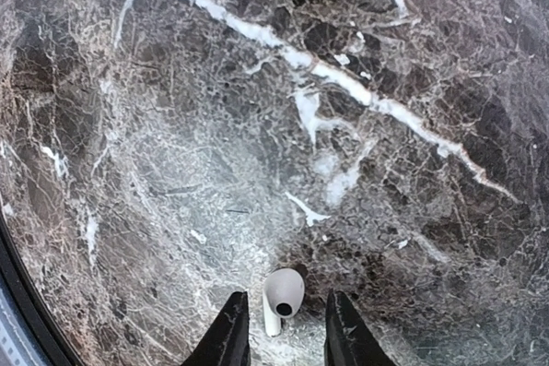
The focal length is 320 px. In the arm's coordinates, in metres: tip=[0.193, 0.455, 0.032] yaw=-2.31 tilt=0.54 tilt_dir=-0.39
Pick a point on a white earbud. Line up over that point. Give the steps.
White earbud: pixel (283, 291)
Going straight down, the gripper lands at: (289, 301)
Error right in the image ≈ -0.003 m
Error up in the image ≈ 0.003 m
Image right, in the arm's axes = (cos(yaw), sin(yaw)) = (cos(-2.31), sin(-2.31)) = (-0.674, -0.739)
Image up, in the arm's axes = (-sin(yaw), cos(yaw)) = (0.739, -0.674)
Move = error right * image right + error up * image up = -0.003 * (-0.674, -0.739) + 0.003 * (0.739, -0.674) = (0.004, 0.000) m
Goal = tip + move = (0.193, 0.455) + (0.004, 0.000) = (0.197, 0.455) m
Length of the move = sqrt(0.004^2 + 0.000^2) = 0.004 m
Lined up already (within 0.02 m)? 0.004 < 0.02, so yes
